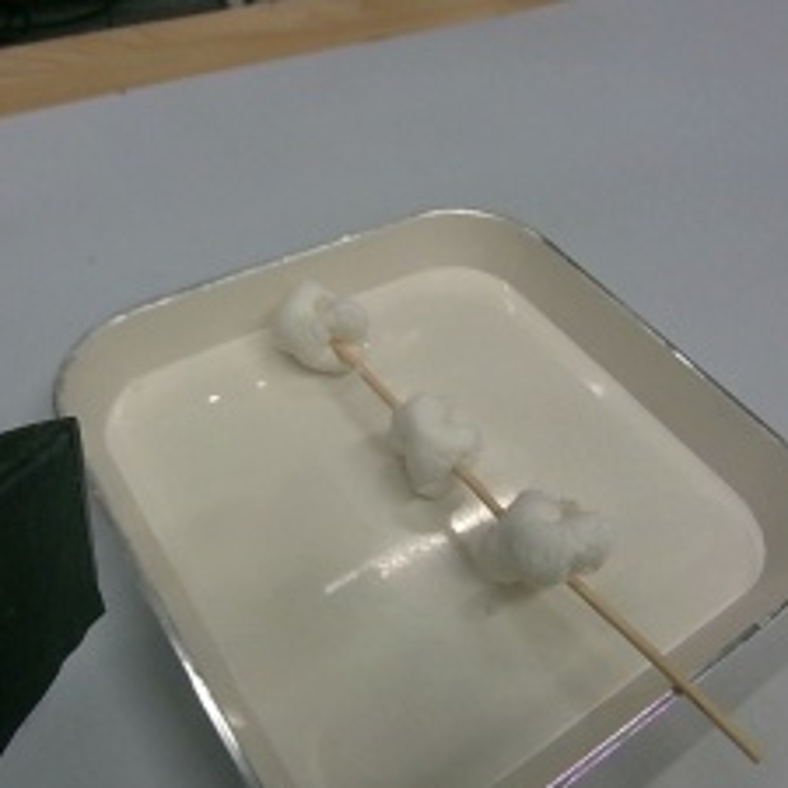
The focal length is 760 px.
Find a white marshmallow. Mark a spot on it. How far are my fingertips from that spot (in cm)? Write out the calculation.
Where the fingertips would meet: pixel (457, 471), depth ≈ 11.4 cm
White marshmallow: pixel (436, 443), depth ≈ 18.8 cm
Forward = object depth − fingertip depth = 18.8 − 11.4 = 7.4 cm
Right of the fingertips ≈ 0.1 cm
Down from the fingertips ≈ -0.2 cm
Distance = √(forward² + right² + down²) = √(7.4² + 0.1² + (-0.2)²) = 7.4 cm
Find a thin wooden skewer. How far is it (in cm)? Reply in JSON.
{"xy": [344, 348], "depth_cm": 21.3}
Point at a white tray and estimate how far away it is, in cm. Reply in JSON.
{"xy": [422, 691], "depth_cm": 16.0}
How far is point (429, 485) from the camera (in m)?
0.189
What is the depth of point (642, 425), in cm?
21.4
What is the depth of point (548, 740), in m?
0.156
